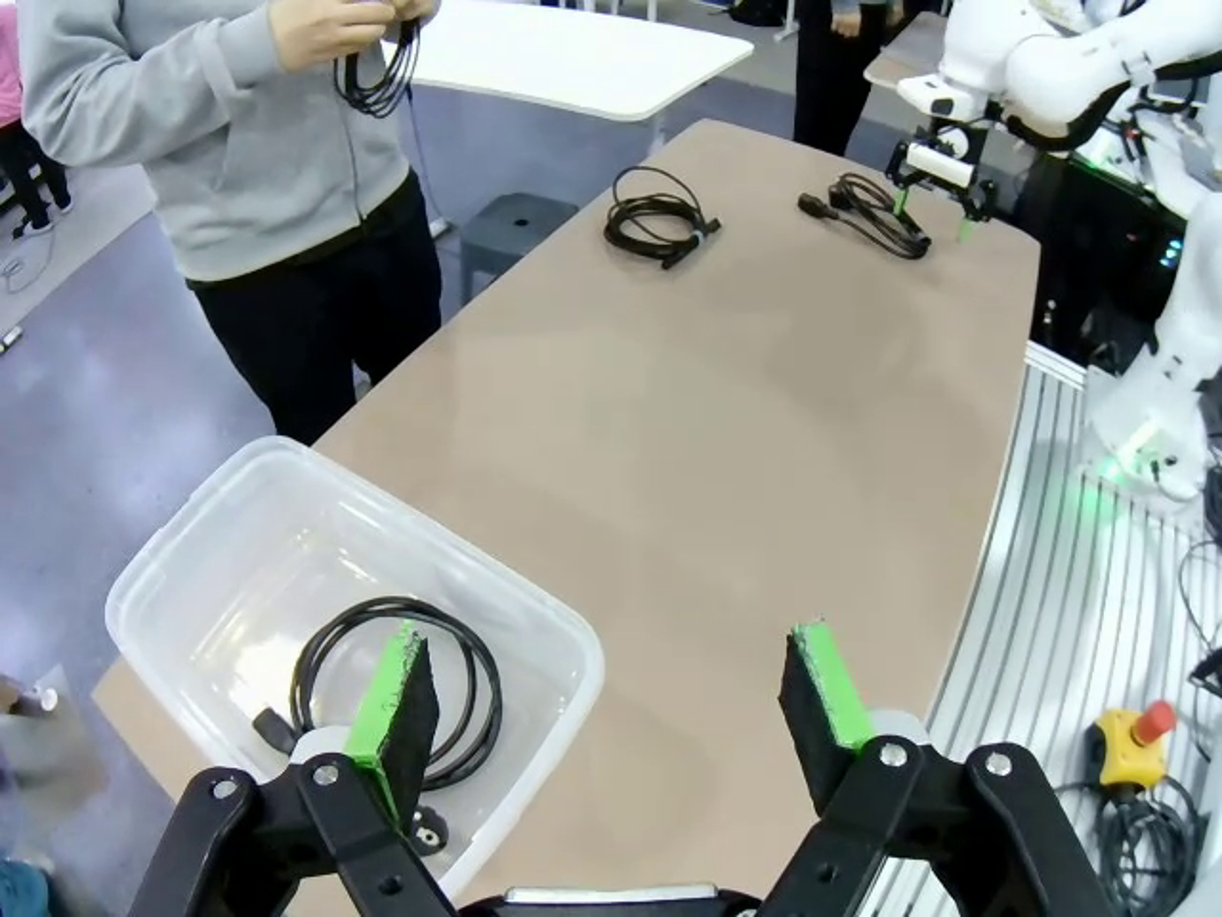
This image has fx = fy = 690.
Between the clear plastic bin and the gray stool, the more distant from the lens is the gray stool.
